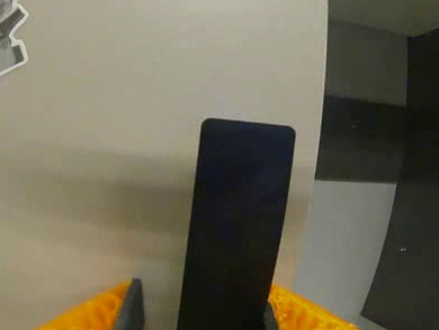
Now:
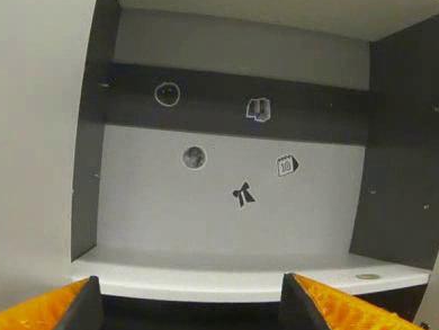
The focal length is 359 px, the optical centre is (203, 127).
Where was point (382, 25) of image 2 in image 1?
[433, 11]
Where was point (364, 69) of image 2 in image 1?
[399, 75]
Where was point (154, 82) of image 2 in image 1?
hidden
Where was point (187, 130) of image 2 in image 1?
hidden
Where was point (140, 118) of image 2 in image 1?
hidden
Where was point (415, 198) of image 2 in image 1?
out of view
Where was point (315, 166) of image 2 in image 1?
[328, 210]
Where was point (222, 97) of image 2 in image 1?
hidden
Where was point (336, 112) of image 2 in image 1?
[360, 133]
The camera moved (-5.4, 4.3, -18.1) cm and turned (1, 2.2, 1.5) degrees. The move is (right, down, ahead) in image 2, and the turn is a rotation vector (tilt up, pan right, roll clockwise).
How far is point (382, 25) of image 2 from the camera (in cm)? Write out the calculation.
Same point in image 1: (433, 11)
Lens distortion: too large to triangulate
Estimated depth ≈ 50.4 cm
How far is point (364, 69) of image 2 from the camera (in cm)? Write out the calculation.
Same point in image 1: (399, 75)
Lens distortion: too large to triangulate
Estimated depth ≈ 61.8 cm
